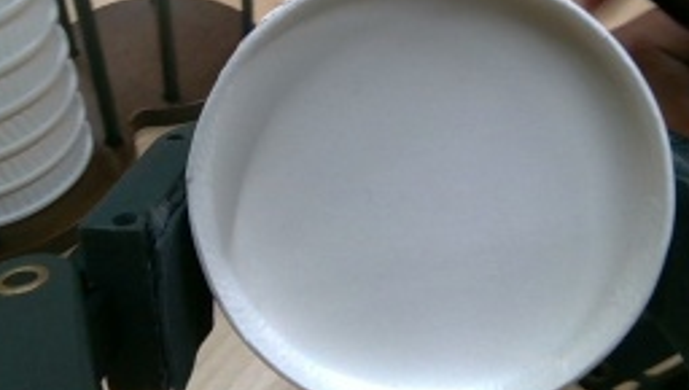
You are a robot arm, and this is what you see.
- does point <17, 41> sit further than 80 mm away from the lens
= yes
- What's the range from the camera to point <361, 361> (mm)?
= 83
- Report the depth value at point <528, 117>. In mm, please.
= 79
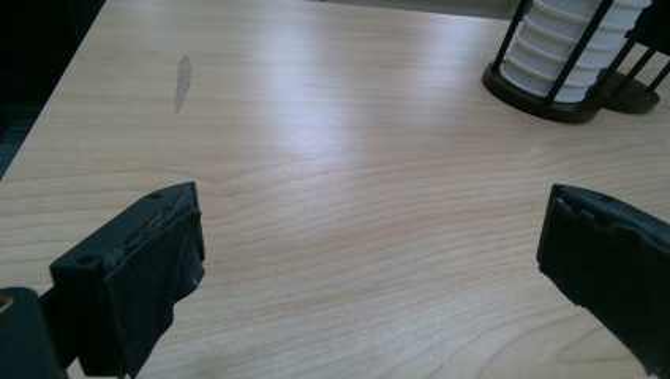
- does point <49, 226> sit further than 72 mm away from the lens
= yes
- What's the range from the camera to point <361, 114> (mm)?
= 251
- Report the depth value at point <301, 266>. In mm, please.
= 146
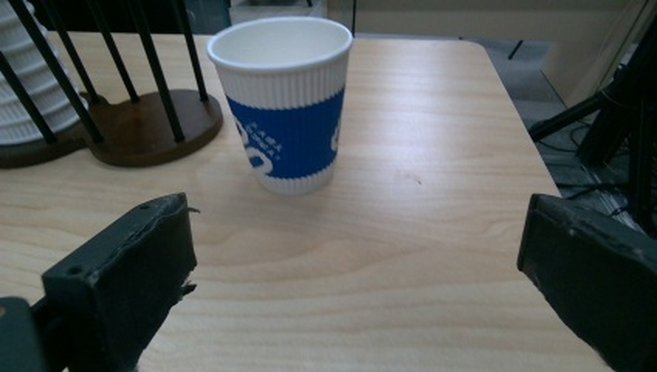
- does point <392, 234> sit further than 100 mm away from the lens
= yes
- What's the range from the camera to point <654, 152> (mm)?
= 1041
- Report the depth value at point <553, 172>. In mm, please.
= 1201
